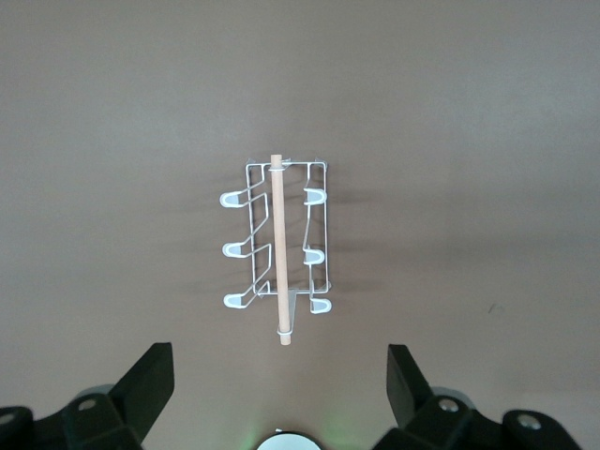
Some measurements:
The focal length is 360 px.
Say the depth of pixel [286, 223]. Give it in cm. Reply in plain English.
=> Depth: 63.1 cm.
depth check: pixel [300, 437] vs pixel [184, 77], which is farther
Reply in plain English.
=> Pixel [300, 437] is further away.
What's the range from the camera to pixel [429, 426], in cm? Reply in plain English.
=> About 9.6 cm from the camera.
Pixel [229, 156] — depth, in cm? Reply in plain English.
=> I'd say 61.2 cm.
Calculate the distance from pixel [429, 426] to pixel [184, 77]. Give it in cm. Reply in plain English.
=> Best guess: 61.9 cm.
Depth estimate for pixel [367, 304], please. Give it in cm. Reply in plain English.
=> I'd say 65.7 cm.
Depth reading at pixel [178, 242], in cm? Reply in plain English.
=> About 64.4 cm.
